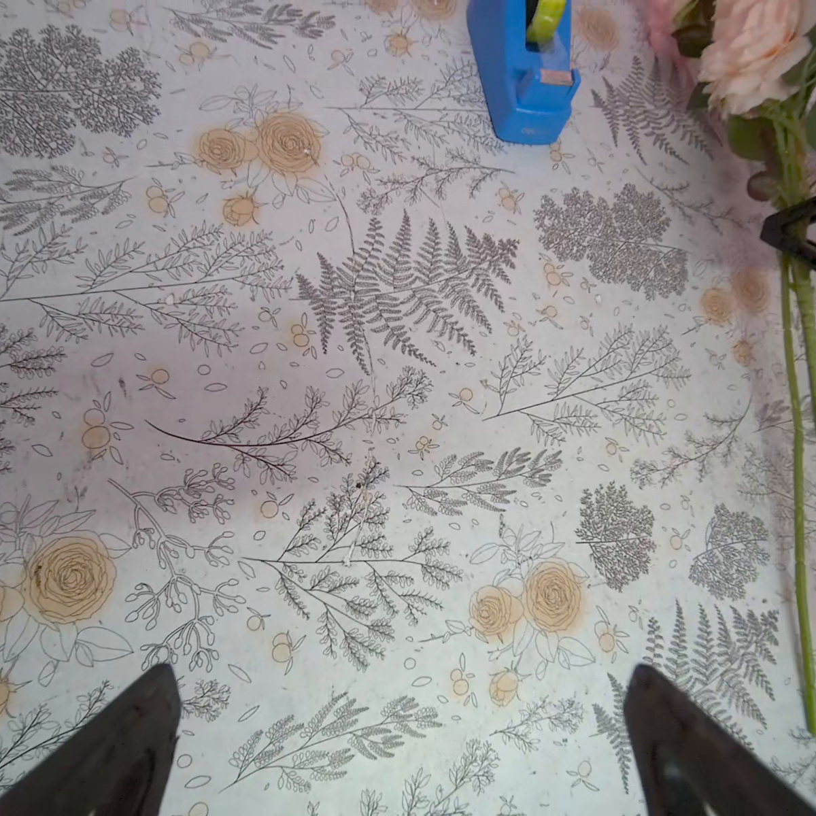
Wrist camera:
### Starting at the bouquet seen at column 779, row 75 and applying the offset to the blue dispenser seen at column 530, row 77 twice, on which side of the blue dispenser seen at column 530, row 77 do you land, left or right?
Left.

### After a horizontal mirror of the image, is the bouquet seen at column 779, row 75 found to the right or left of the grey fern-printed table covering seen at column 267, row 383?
Left.

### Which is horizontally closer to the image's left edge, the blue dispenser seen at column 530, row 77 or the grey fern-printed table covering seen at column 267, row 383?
The grey fern-printed table covering.

